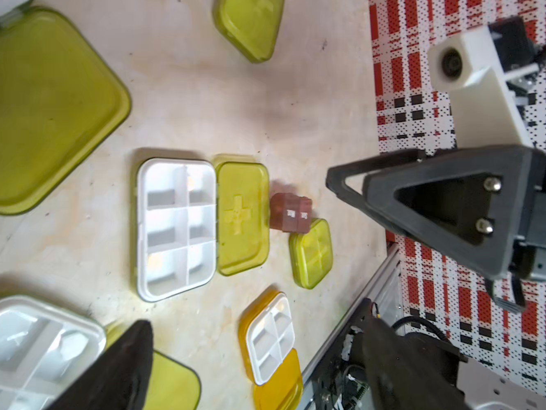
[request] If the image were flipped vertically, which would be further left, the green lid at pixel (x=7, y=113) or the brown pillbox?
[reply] the green lid
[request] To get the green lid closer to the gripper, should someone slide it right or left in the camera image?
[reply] right
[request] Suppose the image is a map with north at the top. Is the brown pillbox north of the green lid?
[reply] no
